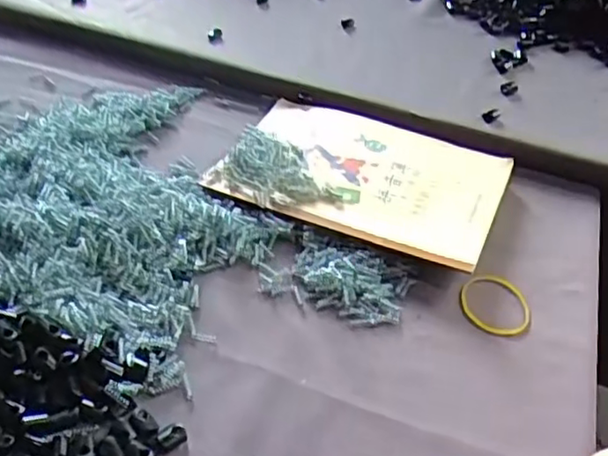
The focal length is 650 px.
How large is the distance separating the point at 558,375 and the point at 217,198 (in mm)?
257

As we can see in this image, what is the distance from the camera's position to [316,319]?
406mm

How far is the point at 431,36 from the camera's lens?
717mm

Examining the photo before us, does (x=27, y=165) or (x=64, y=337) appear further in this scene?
(x=27, y=165)

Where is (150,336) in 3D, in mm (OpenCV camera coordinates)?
(-90, 63, 376)

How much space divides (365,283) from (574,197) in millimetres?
215

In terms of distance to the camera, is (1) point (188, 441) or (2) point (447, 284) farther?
(2) point (447, 284)

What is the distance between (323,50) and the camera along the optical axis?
730 mm

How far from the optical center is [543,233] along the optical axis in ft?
1.562

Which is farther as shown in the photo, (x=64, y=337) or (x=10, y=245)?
(x=10, y=245)

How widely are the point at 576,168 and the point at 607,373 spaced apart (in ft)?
0.983

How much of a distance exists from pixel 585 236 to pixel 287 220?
22.4cm

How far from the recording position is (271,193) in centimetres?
47.4

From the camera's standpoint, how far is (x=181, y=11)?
68.8 cm

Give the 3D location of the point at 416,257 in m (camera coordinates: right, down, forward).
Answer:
(0.076, 0.020, 0.438)

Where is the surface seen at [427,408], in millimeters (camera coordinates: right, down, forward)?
(70, 102, 364)

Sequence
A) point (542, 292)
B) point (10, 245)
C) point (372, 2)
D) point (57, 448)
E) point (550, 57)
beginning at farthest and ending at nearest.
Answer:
point (372, 2)
point (550, 57)
point (542, 292)
point (10, 245)
point (57, 448)

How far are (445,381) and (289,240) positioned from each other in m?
0.144

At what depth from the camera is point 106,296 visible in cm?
39.1

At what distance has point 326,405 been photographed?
0.361 meters

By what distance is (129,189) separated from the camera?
0.457 metres

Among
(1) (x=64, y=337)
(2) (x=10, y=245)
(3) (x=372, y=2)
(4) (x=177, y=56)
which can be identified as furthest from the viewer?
(3) (x=372, y=2)

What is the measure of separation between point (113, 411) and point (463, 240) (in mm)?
254
